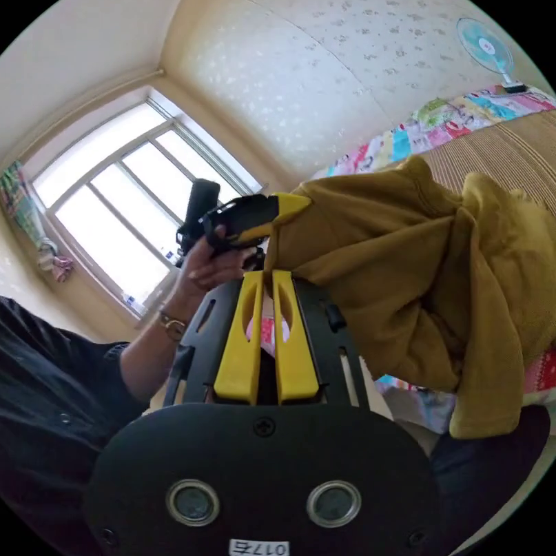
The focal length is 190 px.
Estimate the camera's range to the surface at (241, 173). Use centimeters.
About 206.4 cm
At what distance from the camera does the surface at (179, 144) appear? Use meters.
About 1.826 m
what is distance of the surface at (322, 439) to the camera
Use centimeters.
About 4.1 cm
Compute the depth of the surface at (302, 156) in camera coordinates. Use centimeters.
About 182.7 cm
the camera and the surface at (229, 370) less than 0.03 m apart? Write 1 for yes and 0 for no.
0
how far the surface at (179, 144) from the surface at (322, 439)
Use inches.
About 107.6 in
